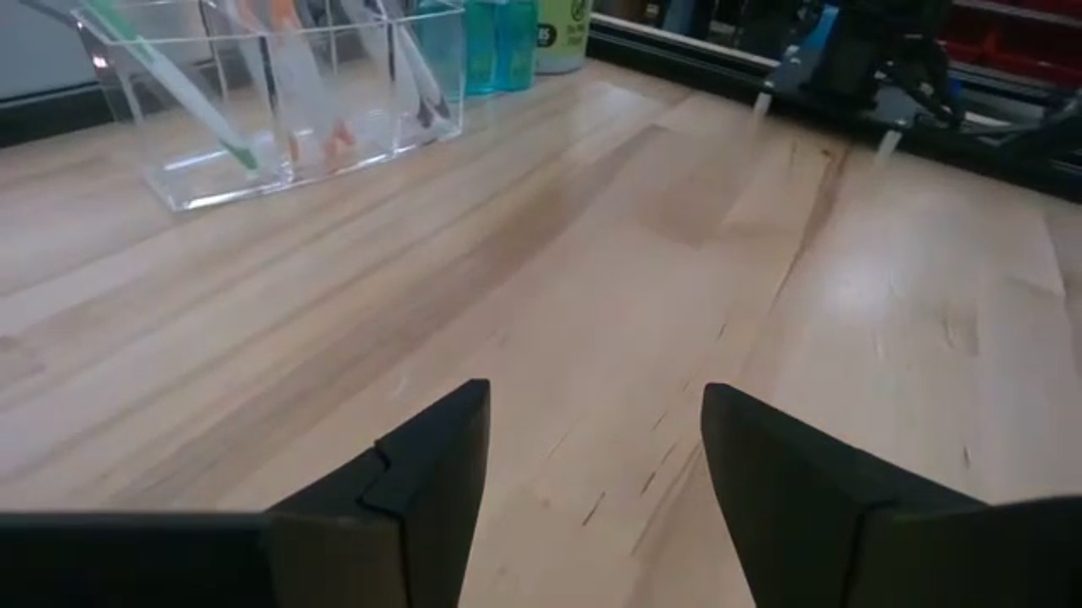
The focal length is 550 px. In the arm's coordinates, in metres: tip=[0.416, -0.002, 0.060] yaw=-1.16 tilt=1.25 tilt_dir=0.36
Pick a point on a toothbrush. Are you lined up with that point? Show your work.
Toothbrush: at (156, 61)
Spot straight below the gripper: (544, 577)
Gap right in the picture ≈ -0.193 m
Gap up in the picture ≈ 0.196 m
Picture right, in the arm's axes = (cos(yaw), sin(yaw)) = (cos(-1.16), sin(-1.16)) = (0.399, -0.917)
Picture up, in the arm's axes = (-sin(yaw), cos(yaw)) = (0.917, 0.399)
Move = gap right × picture right + gap up × picture up = -0.193 × (0.399, -0.917) + 0.196 × (0.917, 0.399) = (0.103, 0.255) m
New position = tip + move = (0.416, -0.002) + (0.103, 0.255) = (0.519, 0.253) m
Distance to move = √(0.103² + 0.255²) = 0.275 m
Lined up (within 0.02 m)? 0.275 ≥ 0.02, so no
